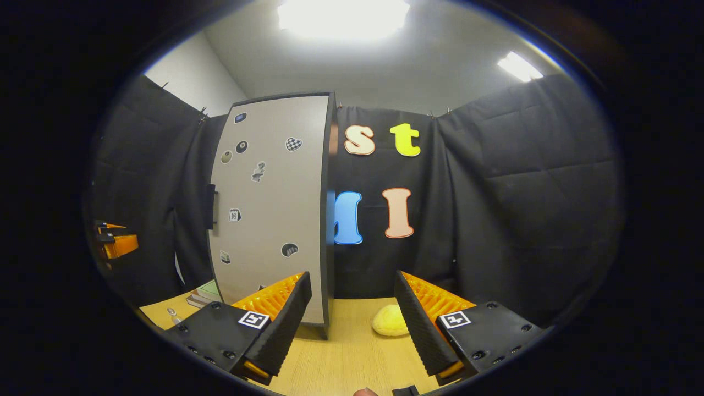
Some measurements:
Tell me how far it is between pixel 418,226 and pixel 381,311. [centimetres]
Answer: Close to 64.4 cm.
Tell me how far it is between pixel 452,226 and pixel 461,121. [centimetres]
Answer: Close to 83.7 cm.
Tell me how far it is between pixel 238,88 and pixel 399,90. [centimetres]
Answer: Close to 213.6 cm.
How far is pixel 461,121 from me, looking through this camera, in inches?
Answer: It's roughly 37.6 in from the lens.
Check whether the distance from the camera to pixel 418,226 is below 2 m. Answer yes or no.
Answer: Yes.
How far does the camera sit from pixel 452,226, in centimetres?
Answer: Somewhere near 97.5 cm.
